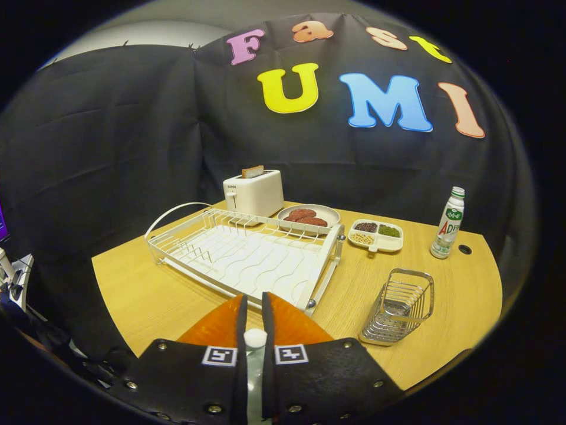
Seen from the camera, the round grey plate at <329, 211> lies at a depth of 66 centimeters.
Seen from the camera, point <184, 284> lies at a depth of 34 centimeters.
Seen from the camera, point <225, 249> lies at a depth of 47 centimeters.
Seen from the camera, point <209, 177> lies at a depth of 104 centimeters.
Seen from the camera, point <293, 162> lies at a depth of 81 centimeters.
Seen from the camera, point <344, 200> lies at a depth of 79 centimeters.
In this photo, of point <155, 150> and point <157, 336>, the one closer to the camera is point <157, 336>.
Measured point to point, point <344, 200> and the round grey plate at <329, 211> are 17 centimeters apart.
